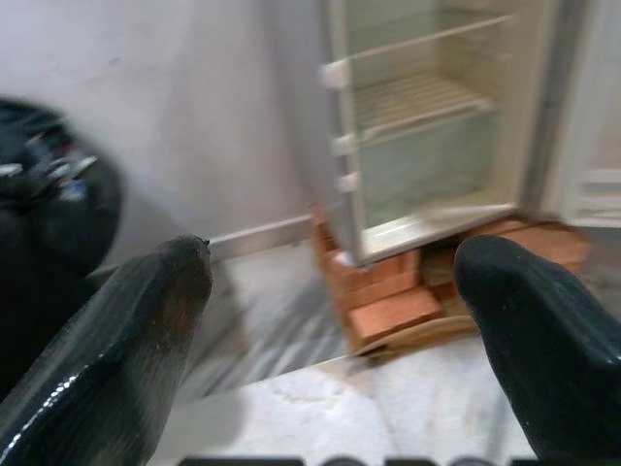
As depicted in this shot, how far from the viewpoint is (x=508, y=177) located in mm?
916

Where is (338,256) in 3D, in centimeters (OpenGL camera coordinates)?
(5.9, -5.9, -95.3)

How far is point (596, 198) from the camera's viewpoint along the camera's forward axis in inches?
31.22

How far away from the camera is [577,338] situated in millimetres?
61

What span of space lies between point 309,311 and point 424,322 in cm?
31.4

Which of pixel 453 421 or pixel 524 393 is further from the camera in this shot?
pixel 453 421

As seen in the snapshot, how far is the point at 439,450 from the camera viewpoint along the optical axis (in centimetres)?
75.8

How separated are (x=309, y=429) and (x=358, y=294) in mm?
321

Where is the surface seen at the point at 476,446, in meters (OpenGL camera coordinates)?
(0.312, -0.408, -0.754)

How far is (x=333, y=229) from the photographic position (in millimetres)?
1000

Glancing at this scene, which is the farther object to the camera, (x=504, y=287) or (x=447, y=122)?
(x=447, y=122)

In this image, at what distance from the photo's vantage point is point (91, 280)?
71.7 cm

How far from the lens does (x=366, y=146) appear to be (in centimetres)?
83.7

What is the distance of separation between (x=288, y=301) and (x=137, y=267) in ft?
3.508

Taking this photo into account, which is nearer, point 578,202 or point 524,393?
point 524,393

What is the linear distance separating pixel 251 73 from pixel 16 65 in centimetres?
53.4

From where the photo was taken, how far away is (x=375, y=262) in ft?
3.032

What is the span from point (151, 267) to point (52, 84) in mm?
1113

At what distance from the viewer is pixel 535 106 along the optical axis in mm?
793

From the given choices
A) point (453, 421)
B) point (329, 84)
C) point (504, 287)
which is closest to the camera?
point (504, 287)

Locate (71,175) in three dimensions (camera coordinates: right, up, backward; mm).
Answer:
(-538, 126, -879)

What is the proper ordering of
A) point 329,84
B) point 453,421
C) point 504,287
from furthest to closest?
1. point 453,421
2. point 329,84
3. point 504,287

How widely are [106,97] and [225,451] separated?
874mm
